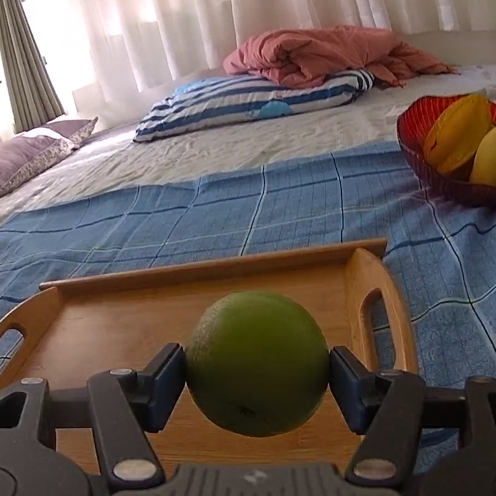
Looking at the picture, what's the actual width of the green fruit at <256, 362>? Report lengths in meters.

0.045 m

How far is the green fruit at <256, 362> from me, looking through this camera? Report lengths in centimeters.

11.7 cm

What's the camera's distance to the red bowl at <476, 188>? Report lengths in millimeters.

398 mm

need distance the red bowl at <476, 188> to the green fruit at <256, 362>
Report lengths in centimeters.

38.3 cm

